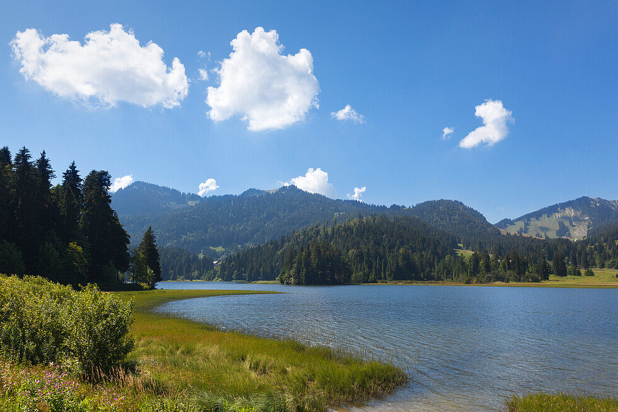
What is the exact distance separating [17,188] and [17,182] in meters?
1.06

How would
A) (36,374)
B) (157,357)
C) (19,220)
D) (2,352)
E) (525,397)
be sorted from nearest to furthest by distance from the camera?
1. (36,374)
2. (2,352)
3. (525,397)
4. (157,357)
5. (19,220)

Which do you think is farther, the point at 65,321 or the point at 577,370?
the point at 577,370

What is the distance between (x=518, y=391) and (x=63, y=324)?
2199cm

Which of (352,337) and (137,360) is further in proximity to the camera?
(352,337)

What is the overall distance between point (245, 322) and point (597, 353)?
33995mm

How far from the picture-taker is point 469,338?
1232 inches

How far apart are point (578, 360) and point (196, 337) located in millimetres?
28554

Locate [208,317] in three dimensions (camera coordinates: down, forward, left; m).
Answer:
(14.76, 44.01, 13.14)

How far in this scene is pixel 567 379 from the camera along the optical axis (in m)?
19.3

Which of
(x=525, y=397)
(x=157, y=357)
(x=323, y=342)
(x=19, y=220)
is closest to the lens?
(x=525, y=397)

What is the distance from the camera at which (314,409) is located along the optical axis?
45.7 feet

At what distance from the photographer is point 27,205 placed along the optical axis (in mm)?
63664

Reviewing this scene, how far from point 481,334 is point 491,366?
13.1 m

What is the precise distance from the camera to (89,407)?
7.54 m

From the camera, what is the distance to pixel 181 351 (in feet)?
70.8

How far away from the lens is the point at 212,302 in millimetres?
69210

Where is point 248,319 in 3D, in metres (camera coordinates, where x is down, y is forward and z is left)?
(14.57, 42.60, 7.71)

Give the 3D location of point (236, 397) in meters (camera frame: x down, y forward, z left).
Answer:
(7.57, 13.16, 2.85)

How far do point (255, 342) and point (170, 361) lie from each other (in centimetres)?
743

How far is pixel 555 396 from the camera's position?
558 inches

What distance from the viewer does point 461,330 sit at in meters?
35.1

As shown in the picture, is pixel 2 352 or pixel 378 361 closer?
pixel 2 352
